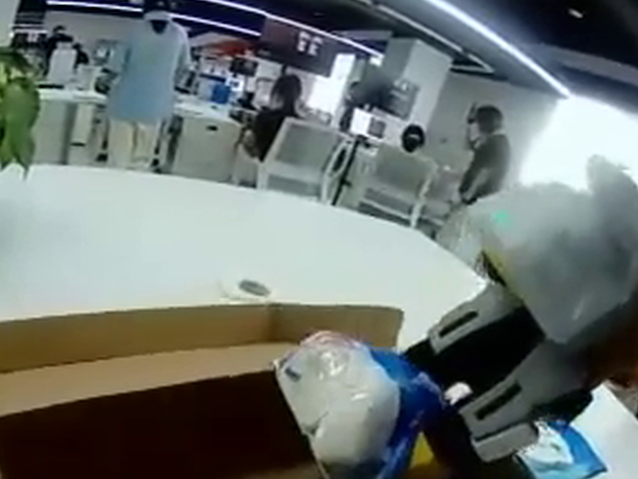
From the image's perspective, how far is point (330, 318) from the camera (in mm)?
410

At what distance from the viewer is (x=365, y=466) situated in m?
0.195

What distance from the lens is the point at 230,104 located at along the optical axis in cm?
519.9

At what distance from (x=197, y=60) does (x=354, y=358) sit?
6567mm

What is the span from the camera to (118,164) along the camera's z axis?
2662 millimetres

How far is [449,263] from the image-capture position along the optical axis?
44.40 inches

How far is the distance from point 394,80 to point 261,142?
143.6cm

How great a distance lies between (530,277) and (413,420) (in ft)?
0.307

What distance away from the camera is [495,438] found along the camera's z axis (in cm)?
19.8

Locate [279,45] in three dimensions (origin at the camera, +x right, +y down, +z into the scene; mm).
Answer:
(-245, -1403, 3098)

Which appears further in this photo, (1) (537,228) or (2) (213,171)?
(2) (213,171)

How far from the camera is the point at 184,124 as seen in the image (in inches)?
115.60

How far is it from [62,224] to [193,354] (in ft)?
1.238

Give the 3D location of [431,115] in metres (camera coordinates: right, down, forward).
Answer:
(1.480, -1.730, 6.017)

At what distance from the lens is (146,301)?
0.480 meters

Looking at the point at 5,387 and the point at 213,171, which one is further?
the point at 213,171

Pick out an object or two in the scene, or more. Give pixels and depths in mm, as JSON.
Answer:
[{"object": "open cardboard shoe box", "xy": [137, 343], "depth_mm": 369}, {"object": "blue pack", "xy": [566, 458], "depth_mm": 376}]

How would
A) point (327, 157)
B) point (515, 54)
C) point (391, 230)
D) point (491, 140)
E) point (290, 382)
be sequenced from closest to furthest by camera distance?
point (290, 382)
point (391, 230)
point (327, 157)
point (491, 140)
point (515, 54)
